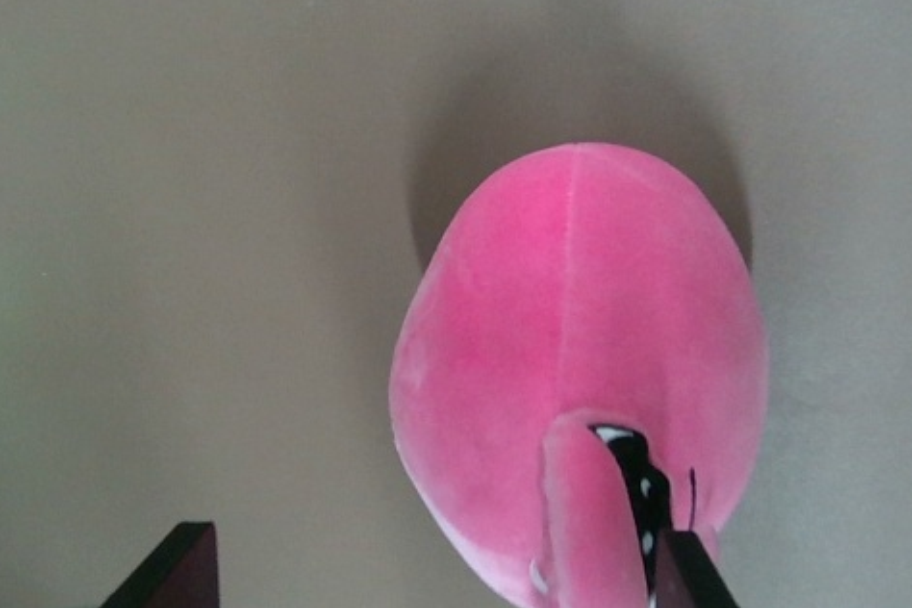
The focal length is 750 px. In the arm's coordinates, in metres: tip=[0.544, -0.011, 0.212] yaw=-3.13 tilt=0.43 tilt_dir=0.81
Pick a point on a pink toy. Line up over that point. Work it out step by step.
Pink toy: at (580, 362)
Where the gripper would land: (512, 427)
Gap right in the picture: about 0.018 m
Gap up in the picture: about 0.022 m
Picture right, in the arm's axes = (cos(yaw), sin(yaw)) = (cos(-3.13), sin(-3.13)) = (-1.000, -0.012)
Picture up, in the arm's axes = (-sin(yaw), cos(yaw)) = (0.012, -1.000)
Move = gap right * picture right + gap up * picture up = 0.018 * (-1.000, -0.012) + 0.022 * (0.012, -1.000) = (-0.018, -0.022) m
Goal = tip + move = (0.544, -0.011) + (-0.018, -0.022) = (0.526, -0.033) m
Length of the move = sqrt((-0.018)^2 + (-0.022)^2) = 0.028 m
Already lined up (within 0.02 m)? 0.028 >= 0.02, so no
